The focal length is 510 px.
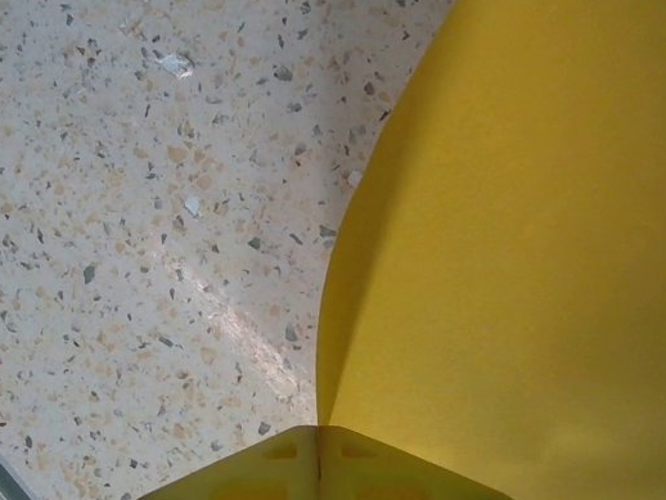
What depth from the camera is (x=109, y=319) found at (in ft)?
0.431

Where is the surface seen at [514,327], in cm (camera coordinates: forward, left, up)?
(10.9, -3.9, -1.7)

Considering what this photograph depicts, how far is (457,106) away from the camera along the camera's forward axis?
10.8cm

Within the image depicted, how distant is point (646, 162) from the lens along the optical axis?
0.329 feet

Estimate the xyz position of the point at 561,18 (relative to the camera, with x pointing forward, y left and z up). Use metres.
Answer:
(0.102, -0.045, 0.046)

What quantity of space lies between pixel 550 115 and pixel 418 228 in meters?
0.035

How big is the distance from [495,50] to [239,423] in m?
0.103

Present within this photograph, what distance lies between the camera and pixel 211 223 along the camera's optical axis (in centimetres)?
12.3

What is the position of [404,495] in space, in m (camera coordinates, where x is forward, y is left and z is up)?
(0.071, -0.010, -0.035)

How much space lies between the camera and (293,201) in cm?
11.8

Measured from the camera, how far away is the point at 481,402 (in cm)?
11.0

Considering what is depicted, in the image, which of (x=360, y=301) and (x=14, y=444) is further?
(x=14, y=444)

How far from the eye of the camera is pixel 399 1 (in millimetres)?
111

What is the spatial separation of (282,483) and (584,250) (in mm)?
76

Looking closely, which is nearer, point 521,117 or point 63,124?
point 521,117

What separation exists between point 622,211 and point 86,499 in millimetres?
152

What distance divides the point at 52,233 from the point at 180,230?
4.0cm

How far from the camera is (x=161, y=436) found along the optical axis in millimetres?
129

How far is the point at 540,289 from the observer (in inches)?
4.23

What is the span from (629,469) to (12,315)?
0.523 ft

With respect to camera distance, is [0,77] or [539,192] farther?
[0,77]
